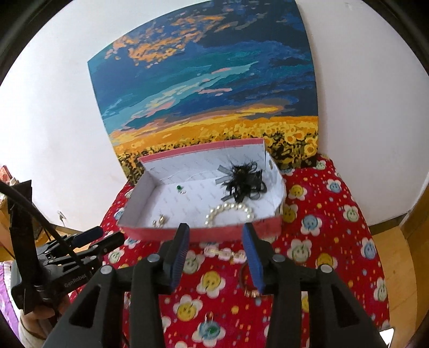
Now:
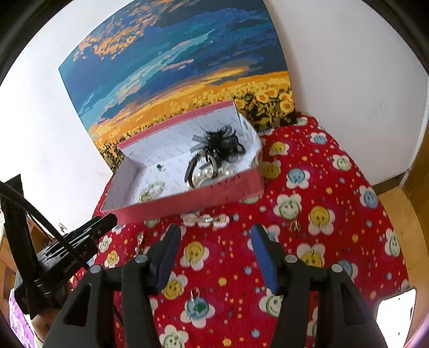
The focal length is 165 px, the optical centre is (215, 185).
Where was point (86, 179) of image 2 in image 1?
[97, 179]
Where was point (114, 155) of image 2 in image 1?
[133, 165]
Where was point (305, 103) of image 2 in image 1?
[326, 145]
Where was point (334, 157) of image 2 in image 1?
[345, 207]
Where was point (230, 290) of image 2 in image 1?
[240, 317]
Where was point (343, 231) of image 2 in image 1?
[342, 276]
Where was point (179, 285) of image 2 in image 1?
[194, 308]
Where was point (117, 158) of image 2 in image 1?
[136, 169]
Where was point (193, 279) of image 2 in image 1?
[207, 305]
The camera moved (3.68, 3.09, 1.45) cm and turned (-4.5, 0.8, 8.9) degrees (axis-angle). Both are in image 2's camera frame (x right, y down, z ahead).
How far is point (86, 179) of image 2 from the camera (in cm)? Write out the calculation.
In image 1: (97, 179)
Lens distortion: too large to triangulate
Depth: about 50.1 cm
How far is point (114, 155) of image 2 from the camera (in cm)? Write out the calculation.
In image 1: (133, 165)
Lens distortion: too large to triangulate
Depth: about 36.7 cm
